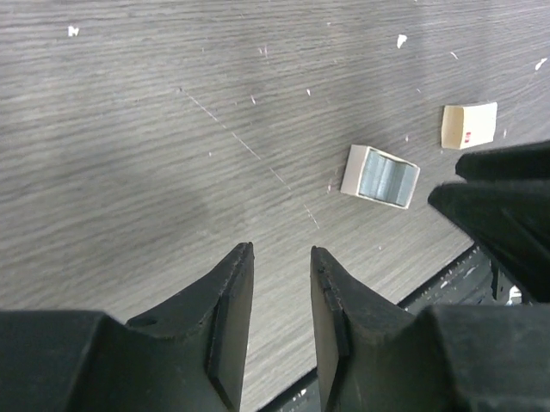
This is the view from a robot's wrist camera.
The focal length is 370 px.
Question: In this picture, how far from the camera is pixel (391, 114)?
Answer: 236 millimetres.

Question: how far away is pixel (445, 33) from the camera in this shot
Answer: 253 millimetres.

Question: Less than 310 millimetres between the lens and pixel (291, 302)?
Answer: Yes.

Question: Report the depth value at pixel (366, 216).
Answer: 243 millimetres.

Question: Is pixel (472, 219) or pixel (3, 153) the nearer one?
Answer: Pixel (3, 153).

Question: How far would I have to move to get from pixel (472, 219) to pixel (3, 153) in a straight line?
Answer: 190 millimetres.

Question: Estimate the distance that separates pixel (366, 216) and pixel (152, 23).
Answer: 165 millimetres.

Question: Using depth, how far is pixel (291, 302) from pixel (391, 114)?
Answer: 133 millimetres.

